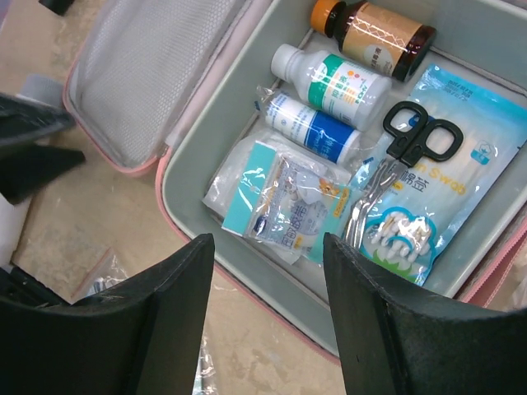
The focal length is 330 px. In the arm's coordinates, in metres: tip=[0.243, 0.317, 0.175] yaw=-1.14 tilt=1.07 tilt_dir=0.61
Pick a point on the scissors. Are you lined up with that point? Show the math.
Scissors: pixel (408, 147)
Where the gripper would land, going straight down: (316, 248)
Offset right in the picture: about 0.076 m
Offset up in the picture: about 0.079 m
Picture right, in the arm's axes = (cos(yaw), sin(yaw)) = (cos(-1.14), sin(-1.14)) = (0.418, -0.909)
Picture up, in the arm's axes = (-sin(yaw), cos(yaw)) = (0.909, 0.418)
Move = offset right * picture right + offset up * picture up = 0.076 * (0.418, -0.909) + 0.079 * (0.909, 0.418) = (0.104, -0.036) m
Target = tip + move = (0.243, 0.317) + (0.104, -0.036) = (0.347, 0.281) m
Distance to move = sqrt(0.104^2 + (-0.036)^2) = 0.110 m
Lined up (within 0.02 m)? 0.110 >= 0.02, so no
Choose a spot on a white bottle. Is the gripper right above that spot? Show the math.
White bottle: pixel (328, 81)
Where the gripper would land, going straight down: (316, 248)
Offset right in the picture: about 0.018 m
Offset up in the picture: about 0.132 m
Picture right, in the arm's axes = (cos(yaw), sin(yaw)) = (cos(-1.14), sin(-1.14)) = (0.418, -0.909)
Picture up, in the arm's axes = (-sin(yaw), cos(yaw)) = (0.909, 0.418)
Move = offset right * picture right + offset up * picture up = 0.018 * (0.418, -0.909) + 0.132 * (0.909, 0.418) = (0.128, 0.039) m
Target = tip + move = (0.243, 0.317) + (0.128, 0.039) = (0.371, 0.356) m
Distance to move = sqrt(0.128^2 + 0.039^2) = 0.134 m
Lined up (within 0.02 m)? 0.134 >= 0.02, so no
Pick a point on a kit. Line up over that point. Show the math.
Kit: pixel (227, 107)
Where the gripper would land, going straight down: (316, 248)
Offset right in the picture: about -0.065 m
Offset up in the picture: about 0.117 m
Picture right, in the arm's axes = (cos(yaw), sin(yaw)) = (cos(-1.14), sin(-1.14)) = (0.418, -0.909)
Picture up, in the arm's axes = (-sin(yaw), cos(yaw)) = (0.909, 0.418)
Move = offset right * picture right + offset up * picture up = -0.065 * (0.418, -0.909) + 0.117 * (0.909, 0.418) = (0.079, 0.108) m
Target = tip + move = (0.243, 0.317) + (0.079, 0.108) = (0.322, 0.425) m
Distance to move = sqrt(0.079^2 + 0.108^2) = 0.134 m
Already lined up (within 0.02 m)? 0.134 >= 0.02, so no
